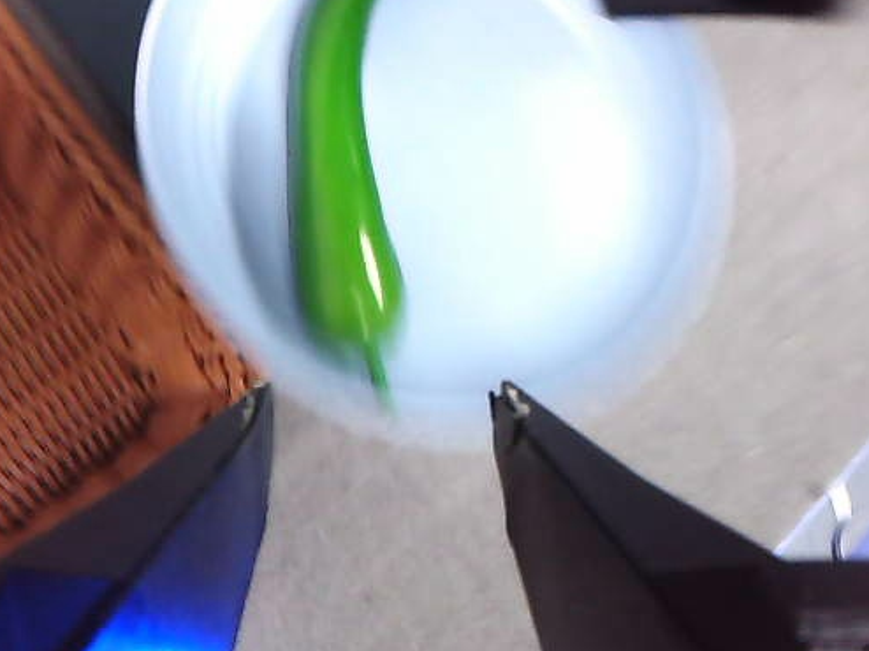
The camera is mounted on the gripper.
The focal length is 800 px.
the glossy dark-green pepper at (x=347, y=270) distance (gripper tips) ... 11.6 cm
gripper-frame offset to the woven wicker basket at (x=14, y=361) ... Left by 15.2 cm, down by 8.6 cm and forward by 18.4 cm
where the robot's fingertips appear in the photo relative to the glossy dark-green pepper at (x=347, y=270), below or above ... Below
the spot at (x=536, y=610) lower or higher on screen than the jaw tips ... Lower
